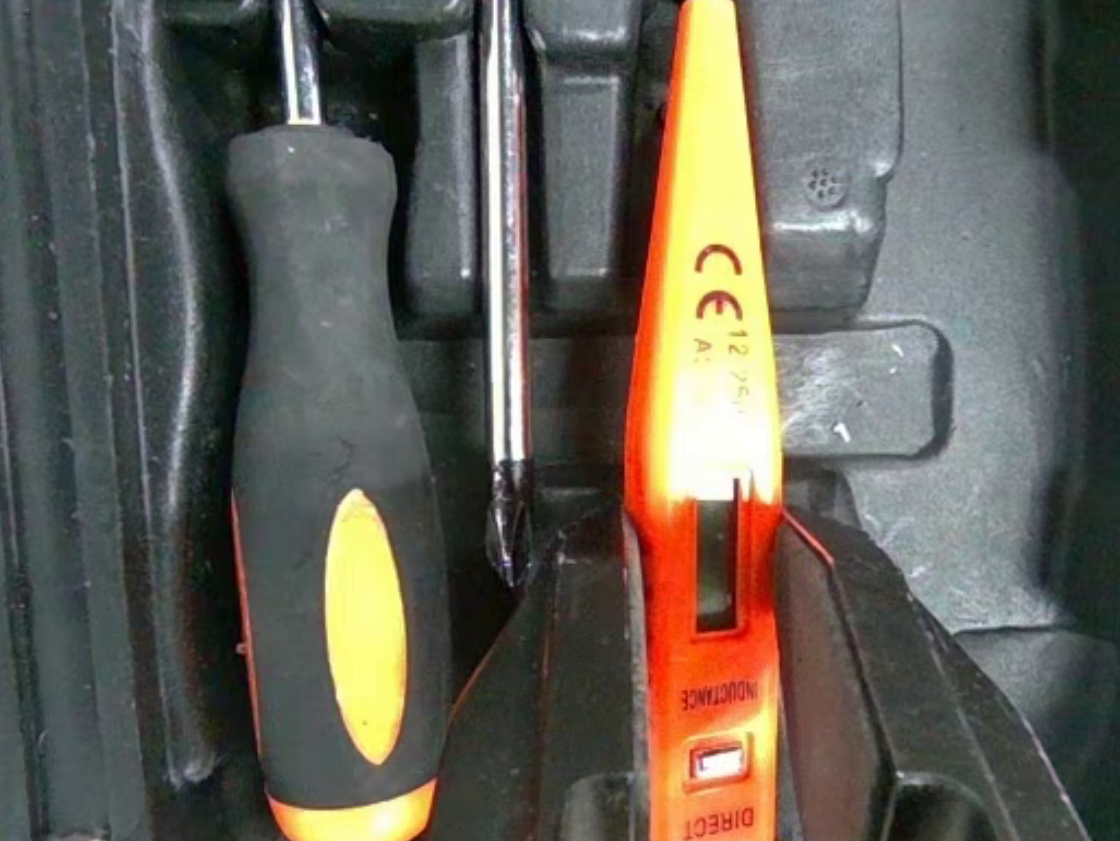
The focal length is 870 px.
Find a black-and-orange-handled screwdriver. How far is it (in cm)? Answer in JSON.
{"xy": [328, 529], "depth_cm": 9.2}
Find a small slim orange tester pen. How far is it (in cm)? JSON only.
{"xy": [706, 403], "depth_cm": 9.2}
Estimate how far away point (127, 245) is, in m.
0.087
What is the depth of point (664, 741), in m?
0.093
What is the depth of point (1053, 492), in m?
0.119
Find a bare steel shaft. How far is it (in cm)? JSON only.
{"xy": [505, 293], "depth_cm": 9.7}
